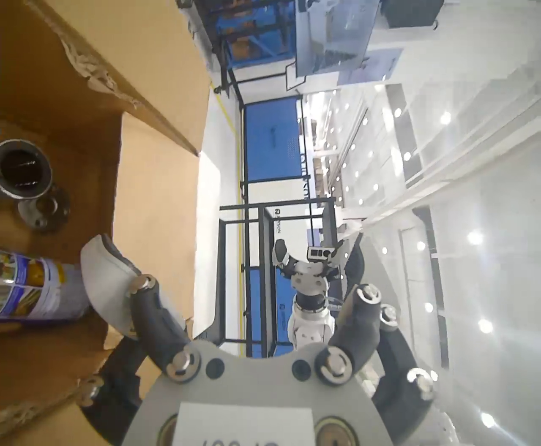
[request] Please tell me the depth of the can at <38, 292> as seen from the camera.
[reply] Looks like 17.7 centimeters.
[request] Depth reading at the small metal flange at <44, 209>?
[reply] Close to 21.9 centimeters.
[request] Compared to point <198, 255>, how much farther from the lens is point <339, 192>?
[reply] 542.4 centimeters more distance.
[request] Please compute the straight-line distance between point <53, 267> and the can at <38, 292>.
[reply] Estimated: 2.8 centimeters.
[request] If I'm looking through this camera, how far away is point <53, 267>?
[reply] Roughly 19.7 centimeters.
